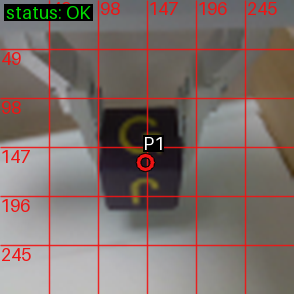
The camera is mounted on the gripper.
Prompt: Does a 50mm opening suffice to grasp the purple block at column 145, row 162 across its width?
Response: yes

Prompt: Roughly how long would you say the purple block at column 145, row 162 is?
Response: 56mm

